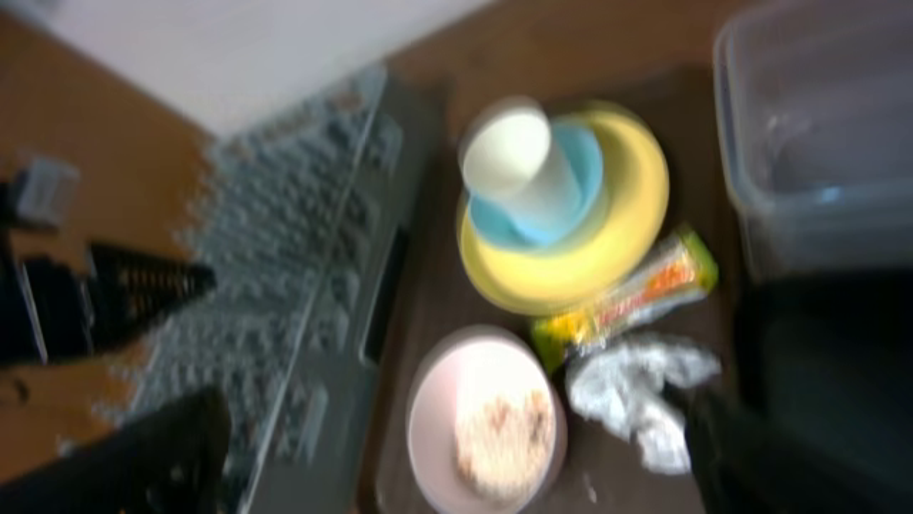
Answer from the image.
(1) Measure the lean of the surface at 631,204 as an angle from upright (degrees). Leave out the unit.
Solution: 81
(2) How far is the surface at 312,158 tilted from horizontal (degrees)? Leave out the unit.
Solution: 6
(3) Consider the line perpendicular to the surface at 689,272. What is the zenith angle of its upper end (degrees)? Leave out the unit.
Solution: 2
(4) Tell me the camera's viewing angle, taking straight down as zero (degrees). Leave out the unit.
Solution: 46
